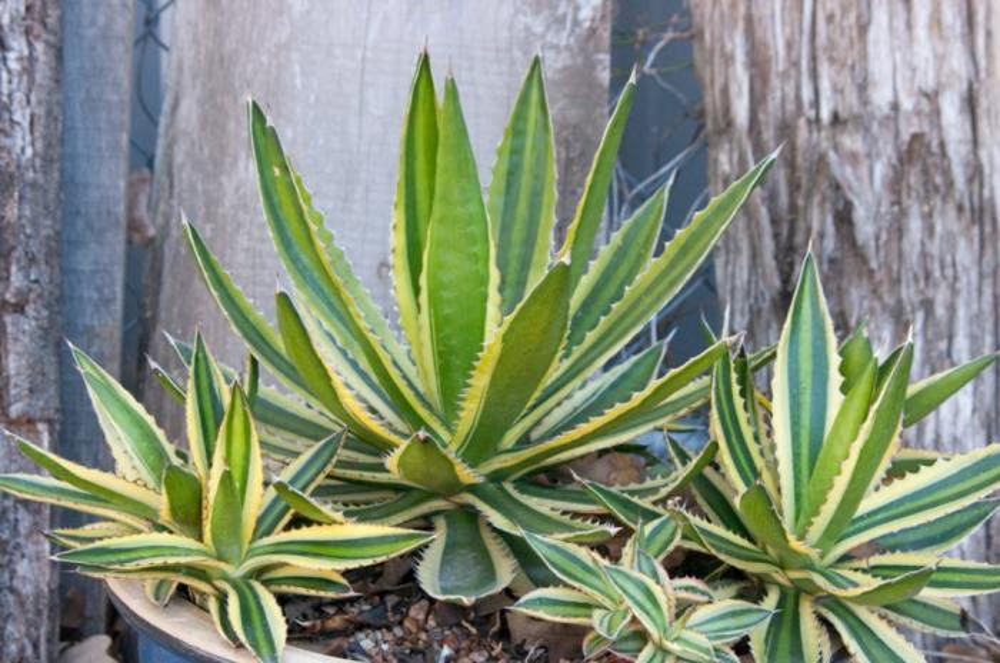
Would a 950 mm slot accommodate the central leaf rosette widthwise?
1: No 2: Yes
2
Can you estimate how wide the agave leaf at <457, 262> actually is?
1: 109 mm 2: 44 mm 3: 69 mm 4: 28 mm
2
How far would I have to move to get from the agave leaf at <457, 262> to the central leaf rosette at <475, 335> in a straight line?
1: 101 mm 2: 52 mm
2
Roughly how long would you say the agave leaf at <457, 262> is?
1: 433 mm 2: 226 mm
2
